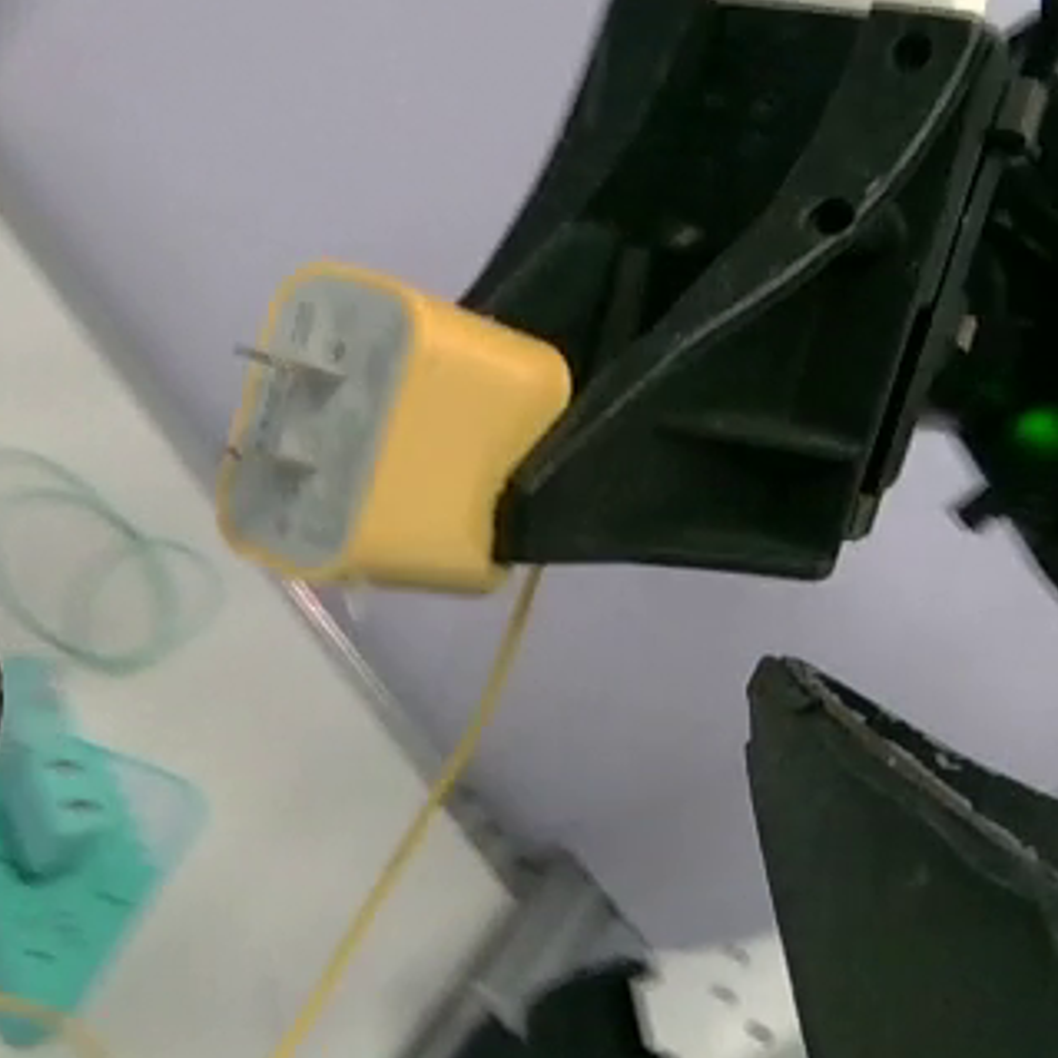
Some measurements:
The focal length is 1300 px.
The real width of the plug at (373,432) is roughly 1.6 inches.
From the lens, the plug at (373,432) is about 6.9 inches away.
